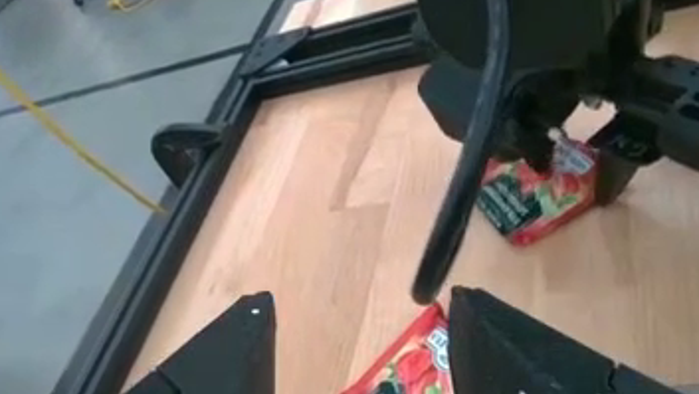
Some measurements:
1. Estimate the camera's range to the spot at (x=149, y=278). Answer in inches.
17.6 inches from the camera.
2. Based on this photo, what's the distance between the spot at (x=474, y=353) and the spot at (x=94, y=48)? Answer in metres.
Approximately 3.959 metres.
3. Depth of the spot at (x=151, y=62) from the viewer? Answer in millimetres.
It's 3139 millimetres away.
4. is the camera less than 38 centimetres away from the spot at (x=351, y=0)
No
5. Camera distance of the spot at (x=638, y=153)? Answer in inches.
Looks like 12.1 inches.
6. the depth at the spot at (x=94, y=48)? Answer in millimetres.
3639 millimetres or so.
